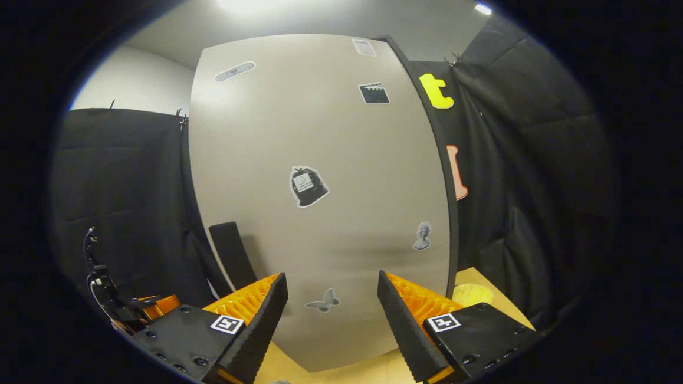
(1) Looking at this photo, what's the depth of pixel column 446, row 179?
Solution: 26.1 cm
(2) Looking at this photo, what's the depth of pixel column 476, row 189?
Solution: 82.1 cm
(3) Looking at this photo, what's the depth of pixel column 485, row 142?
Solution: 77.6 cm
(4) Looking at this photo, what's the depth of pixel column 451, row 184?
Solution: 26.3 cm
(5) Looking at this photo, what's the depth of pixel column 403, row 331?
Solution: 7.3 cm
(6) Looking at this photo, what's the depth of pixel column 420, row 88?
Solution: 25.5 cm
